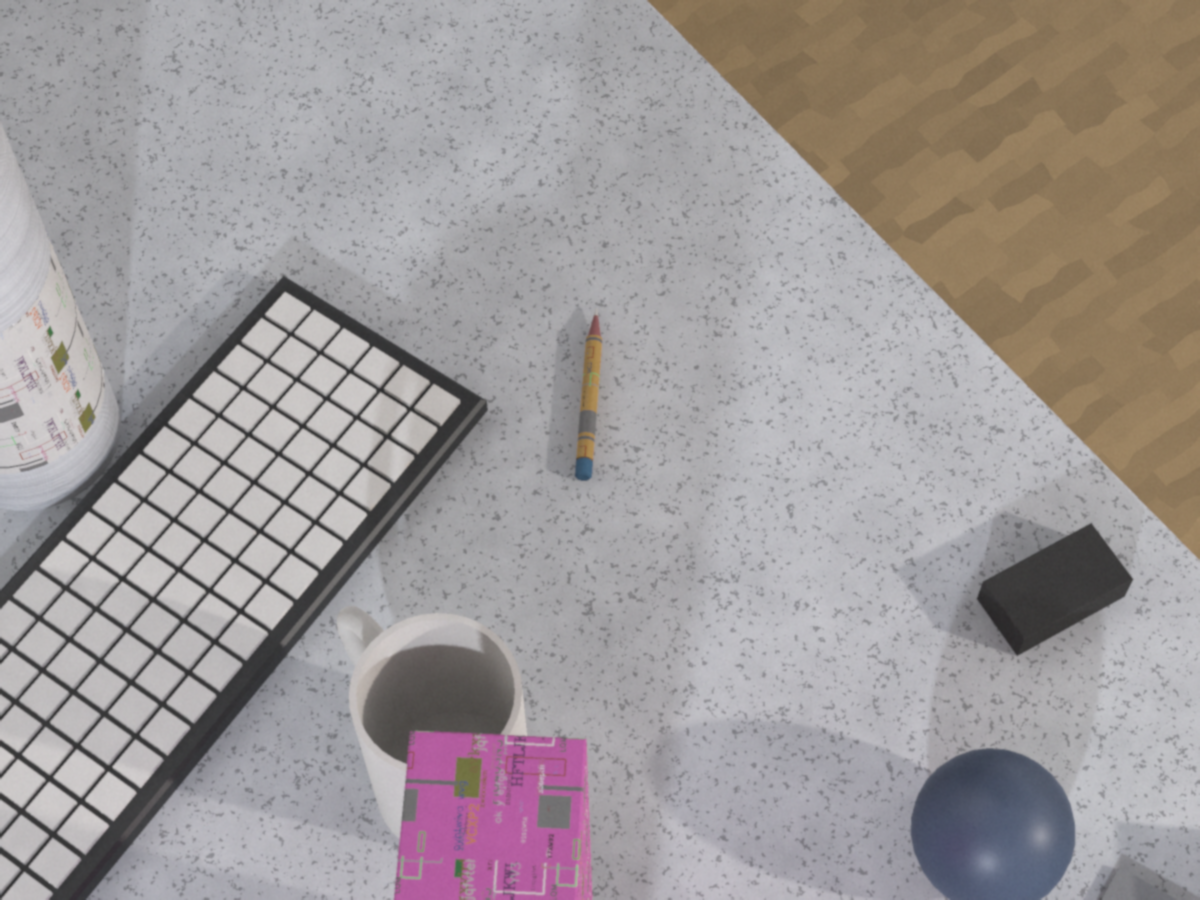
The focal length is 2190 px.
The block at [1054, 589] is how far from the camera? Round it. Answer in a sentence. Its depth is about 1.03 m.
Point [125, 196] and the ball at [993, 827]: distance? Round it. Answer in a sentence. That's roughly 0.57 m.
Am I right that the ball at [993, 827] is closer to the camera than the pen at [589, 402], or not? (Y/N) Y
